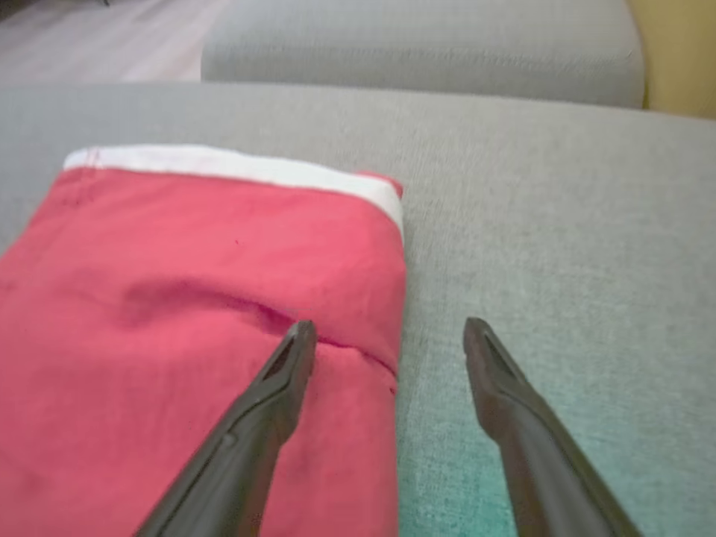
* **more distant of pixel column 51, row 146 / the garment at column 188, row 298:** pixel column 51, row 146
